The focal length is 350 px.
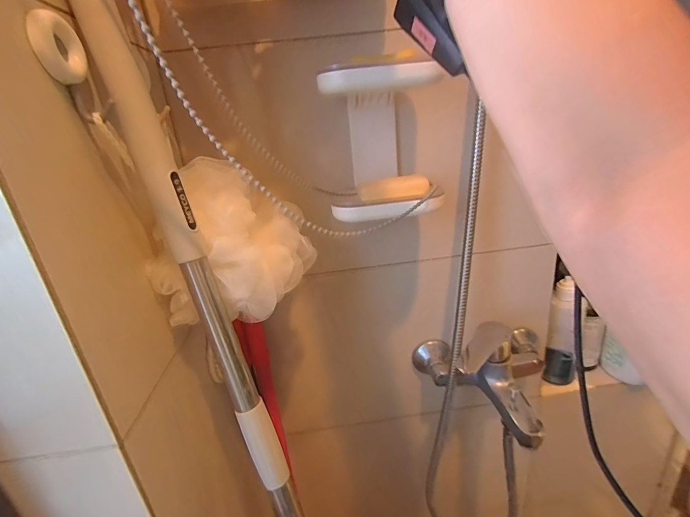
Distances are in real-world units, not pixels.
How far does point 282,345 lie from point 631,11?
511 mm

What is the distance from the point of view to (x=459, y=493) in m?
0.69

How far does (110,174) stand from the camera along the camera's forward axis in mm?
283

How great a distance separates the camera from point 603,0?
0.14 m

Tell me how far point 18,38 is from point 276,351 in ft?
1.45

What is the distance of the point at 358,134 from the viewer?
1.440 feet

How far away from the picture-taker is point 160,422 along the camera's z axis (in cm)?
31.2

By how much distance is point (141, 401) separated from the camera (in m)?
0.29

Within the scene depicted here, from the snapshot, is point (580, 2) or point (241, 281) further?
point (241, 281)

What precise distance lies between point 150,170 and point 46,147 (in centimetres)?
6.4

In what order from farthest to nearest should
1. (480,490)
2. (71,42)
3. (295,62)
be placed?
(480,490), (295,62), (71,42)

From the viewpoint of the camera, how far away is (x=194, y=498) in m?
0.36

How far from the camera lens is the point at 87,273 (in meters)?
0.25

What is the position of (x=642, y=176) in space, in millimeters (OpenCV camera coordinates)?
(120, -33, 141)

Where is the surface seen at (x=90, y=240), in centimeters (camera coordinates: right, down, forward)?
(-18.5, -1.3, 25.4)

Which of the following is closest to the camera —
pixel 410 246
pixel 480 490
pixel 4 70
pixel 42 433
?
pixel 4 70

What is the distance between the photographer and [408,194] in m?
0.39

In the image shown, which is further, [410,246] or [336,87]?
[410,246]

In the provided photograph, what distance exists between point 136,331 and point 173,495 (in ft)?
0.52

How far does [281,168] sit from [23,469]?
0.32 m

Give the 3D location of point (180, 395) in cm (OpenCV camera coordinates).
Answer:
(-16.9, 14.1, 35.8)

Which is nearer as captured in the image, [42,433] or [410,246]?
[42,433]

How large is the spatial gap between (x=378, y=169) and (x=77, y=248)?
1.092ft
